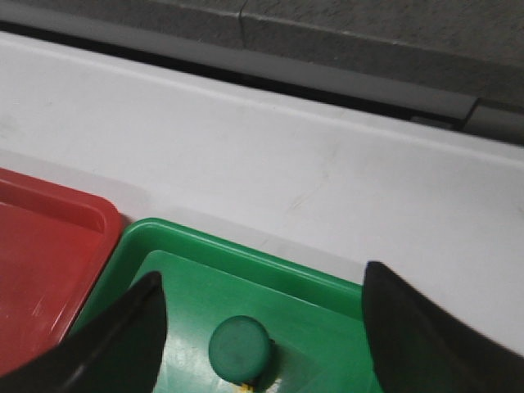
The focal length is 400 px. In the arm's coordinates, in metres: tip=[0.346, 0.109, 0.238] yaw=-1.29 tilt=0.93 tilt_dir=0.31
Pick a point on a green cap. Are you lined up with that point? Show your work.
Green cap: at (241, 343)
Where the gripper would land if lowered straight down: (285, 391)
Gap right in the image ≈ -0.024 m
Gap up in the image ≈ 0.017 m
Image right, in the arm's axes = (cos(yaw), sin(yaw)) = (cos(-1.29), sin(-1.29)) = (0.277, -0.961)
Image up, in the arm's axes = (-sin(yaw), cos(yaw)) = (0.961, 0.277)
Move = gap right · image right + gap up · image up = -0.024 · (0.277, -0.961) + 0.017 · (0.961, 0.277) = (0.010, 0.028) m
New position = tip + move = (0.346, 0.109) + (0.010, 0.028) = (0.356, 0.137) m
Length of the move = √(0.010² + 0.028²) = 0.030 m
Lined up (within 0.02 m)? 0.030 ≥ 0.02, so no
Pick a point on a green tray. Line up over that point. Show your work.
Green tray: at (217, 278)
Where the gripper would land if lowered straight down: (285, 391)
Gap right in the image ≈ -0.053 m
Gap up in the image ≈ 0.086 m
Image right, in the arm's axes = (cos(yaw), sin(yaw)) = (cos(-1.29), sin(-1.29)) = (0.277, -0.961)
Image up, in the arm's axes = (-sin(yaw), cos(yaw)) = (0.961, 0.277)
Move = gap right · image right + gap up · image up = -0.053 · (0.277, -0.961) + 0.086 · (0.961, 0.277) = (0.068, 0.075) m
New position = tip + move = (0.346, 0.109) + (0.068, 0.075) = (0.414, 0.184) m
Length of the move = √(0.068² + 0.075²) = 0.101 m
Lined up before the move (within 0.02 m)? 0.101 ≥ 0.02, so no
